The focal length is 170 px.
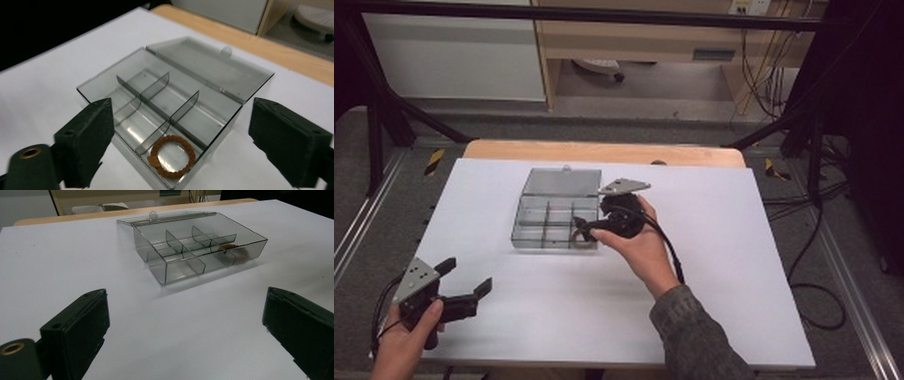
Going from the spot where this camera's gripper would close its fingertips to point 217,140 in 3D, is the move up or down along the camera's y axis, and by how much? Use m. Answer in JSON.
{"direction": "down", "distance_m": 0.044}

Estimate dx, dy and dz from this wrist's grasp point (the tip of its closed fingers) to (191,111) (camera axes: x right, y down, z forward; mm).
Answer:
(27, 18, 132)

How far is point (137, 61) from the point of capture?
290mm

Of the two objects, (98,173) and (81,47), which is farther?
(81,47)

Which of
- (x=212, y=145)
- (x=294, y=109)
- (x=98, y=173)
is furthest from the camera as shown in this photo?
(x=294, y=109)

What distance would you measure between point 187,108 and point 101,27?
336 millimetres

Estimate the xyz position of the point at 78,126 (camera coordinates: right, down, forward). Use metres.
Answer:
(-0.036, 0.013, 0.069)

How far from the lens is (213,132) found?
22.3 cm

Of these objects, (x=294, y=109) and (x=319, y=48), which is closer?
(x=294, y=109)

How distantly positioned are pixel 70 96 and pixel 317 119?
367 mm

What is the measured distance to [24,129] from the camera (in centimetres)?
25.0

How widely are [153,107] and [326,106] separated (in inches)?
9.49

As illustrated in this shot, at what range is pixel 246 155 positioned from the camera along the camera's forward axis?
0.202 metres

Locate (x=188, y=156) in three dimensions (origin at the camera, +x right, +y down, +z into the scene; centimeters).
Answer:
(2.6, 7.4, 20.6)

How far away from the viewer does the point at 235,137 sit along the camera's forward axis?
0.716 feet

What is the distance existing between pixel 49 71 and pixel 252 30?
4.658 ft

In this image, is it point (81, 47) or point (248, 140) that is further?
point (81, 47)

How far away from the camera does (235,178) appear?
0.614ft

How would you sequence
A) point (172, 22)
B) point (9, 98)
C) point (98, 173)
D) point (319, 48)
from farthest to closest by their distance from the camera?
point (319, 48), point (172, 22), point (9, 98), point (98, 173)

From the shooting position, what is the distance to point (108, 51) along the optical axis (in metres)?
0.362

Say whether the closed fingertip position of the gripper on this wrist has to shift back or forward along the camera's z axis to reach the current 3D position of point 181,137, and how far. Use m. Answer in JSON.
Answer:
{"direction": "forward", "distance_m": 0.102}

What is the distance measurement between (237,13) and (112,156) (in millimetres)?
1449

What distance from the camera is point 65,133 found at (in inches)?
2.59

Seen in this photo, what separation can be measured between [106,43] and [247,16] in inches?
49.48

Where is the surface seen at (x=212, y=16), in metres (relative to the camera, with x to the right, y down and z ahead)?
(0.396, -0.679, 1.480)

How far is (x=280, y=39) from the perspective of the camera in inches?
53.62

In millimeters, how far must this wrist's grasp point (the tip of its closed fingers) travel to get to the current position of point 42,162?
77
